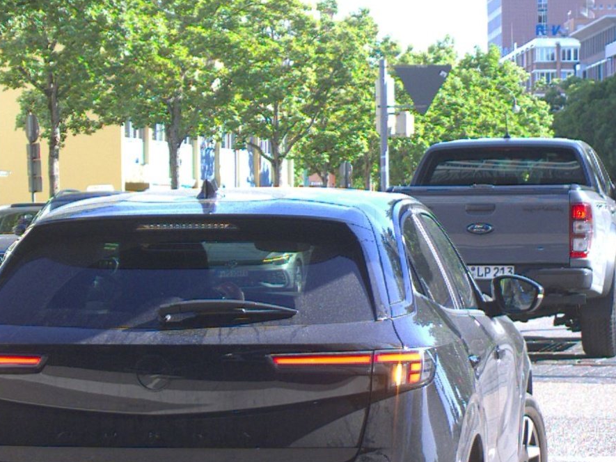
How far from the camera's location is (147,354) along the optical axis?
6814 millimetres

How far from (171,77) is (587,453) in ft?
150

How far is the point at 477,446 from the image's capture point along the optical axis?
6860 mm

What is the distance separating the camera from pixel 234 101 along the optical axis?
71.2 m

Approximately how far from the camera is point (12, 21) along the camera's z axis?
1881 inches

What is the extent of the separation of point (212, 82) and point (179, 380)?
63361 millimetres

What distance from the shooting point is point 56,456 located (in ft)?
22.5

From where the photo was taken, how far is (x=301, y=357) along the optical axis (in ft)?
22.3

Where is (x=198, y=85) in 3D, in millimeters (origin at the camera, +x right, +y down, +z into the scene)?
(-2690, -3543, 58307)

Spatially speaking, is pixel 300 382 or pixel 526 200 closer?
pixel 300 382

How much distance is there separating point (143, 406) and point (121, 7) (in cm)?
4277

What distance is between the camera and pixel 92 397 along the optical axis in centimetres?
683

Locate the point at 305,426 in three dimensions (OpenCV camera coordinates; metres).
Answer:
(-0.01, 0.56, 6.86)

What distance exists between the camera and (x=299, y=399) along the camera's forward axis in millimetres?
6778

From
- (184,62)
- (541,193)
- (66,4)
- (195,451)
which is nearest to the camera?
(195,451)

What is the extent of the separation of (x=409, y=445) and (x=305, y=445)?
294mm

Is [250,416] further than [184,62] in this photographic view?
No

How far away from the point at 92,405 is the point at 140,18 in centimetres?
4280

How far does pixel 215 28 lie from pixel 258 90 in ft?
48.5

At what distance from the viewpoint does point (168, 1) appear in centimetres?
5483

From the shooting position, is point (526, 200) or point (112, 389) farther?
point (526, 200)

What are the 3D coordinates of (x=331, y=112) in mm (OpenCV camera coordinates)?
(786, -3931, 79728)

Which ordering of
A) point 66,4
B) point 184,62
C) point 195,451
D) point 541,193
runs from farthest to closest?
point 184,62 → point 66,4 → point 541,193 → point 195,451
